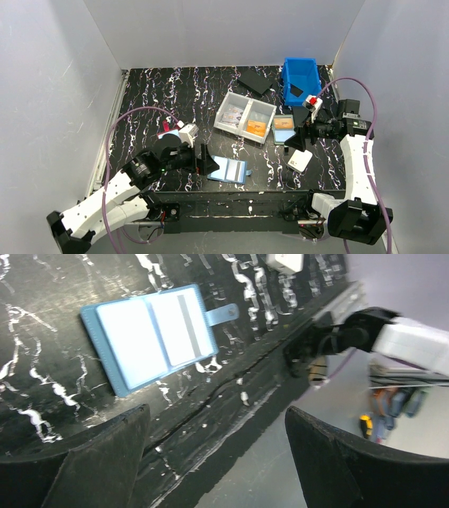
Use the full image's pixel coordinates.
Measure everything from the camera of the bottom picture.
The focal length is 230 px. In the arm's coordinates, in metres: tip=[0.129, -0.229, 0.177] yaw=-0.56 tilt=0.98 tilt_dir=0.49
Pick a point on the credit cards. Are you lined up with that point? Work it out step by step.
Credit cards: pixel (182, 328)
Spot straight below the gripper: (140, 390)
Offset right in the picture ≈ 0.058 m
Offset up in the picture ≈ 0.080 m
Picture right, in the arm's axes = (cos(yaw), sin(yaw)) = (cos(-0.56), sin(-0.56)) = (0.847, -0.531)
Picture up, in the arm's axes = (-sin(yaw), cos(yaw)) = (0.531, 0.847)
Move = offset right × picture right + offset up × picture up = 0.058 × (0.847, -0.531) + 0.080 × (0.531, 0.847) = (0.092, 0.037) m
New position = tip + move = (0.129, -0.229) + (0.092, 0.037) = (0.221, -0.192) m
Length of the move = √(0.092² + 0.037²) = 0.099 m
Lined up (within 0.02 m)? 0.099 ≥ 0.02, so no
